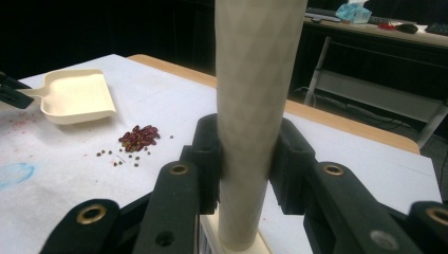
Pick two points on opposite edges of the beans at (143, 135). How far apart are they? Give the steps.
True size ≈ 6.0 cm
Edge pixels: (122, 144), (157, 130)
Size in the image = √((157 − 122)² + (144 − 130)²) = 38 px
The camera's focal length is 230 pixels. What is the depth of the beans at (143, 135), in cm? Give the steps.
Distance = focal length × true size / size in the image = 230 × 6.0 / 38 = 36.3 cm
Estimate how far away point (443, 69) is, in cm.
133.2
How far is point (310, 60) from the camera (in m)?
1.655
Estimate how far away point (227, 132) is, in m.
0.080
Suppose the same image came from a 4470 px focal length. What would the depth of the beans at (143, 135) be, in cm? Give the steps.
Distance = focal length × true size / size in the image = 4470 × 6.0 / 38 = 705.8 cm
